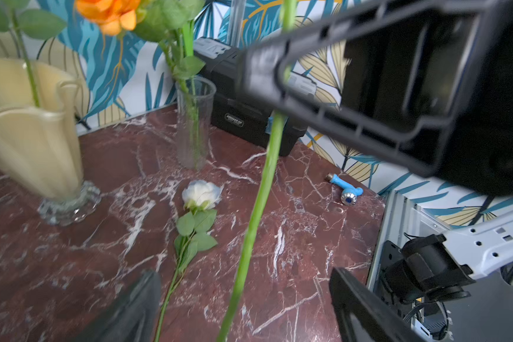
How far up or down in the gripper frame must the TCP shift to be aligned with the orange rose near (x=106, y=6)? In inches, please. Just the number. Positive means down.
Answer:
-5.0
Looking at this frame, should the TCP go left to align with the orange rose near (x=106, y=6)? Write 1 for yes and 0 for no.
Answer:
1
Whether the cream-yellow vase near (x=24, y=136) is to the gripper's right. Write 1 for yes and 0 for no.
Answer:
0
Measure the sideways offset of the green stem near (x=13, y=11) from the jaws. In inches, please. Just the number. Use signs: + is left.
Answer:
+11.6
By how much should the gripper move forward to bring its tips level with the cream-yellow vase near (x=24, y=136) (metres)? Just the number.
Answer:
0.154
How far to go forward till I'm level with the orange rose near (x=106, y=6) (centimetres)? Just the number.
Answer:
16.4
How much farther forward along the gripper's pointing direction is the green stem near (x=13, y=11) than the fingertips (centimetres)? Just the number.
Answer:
24.5
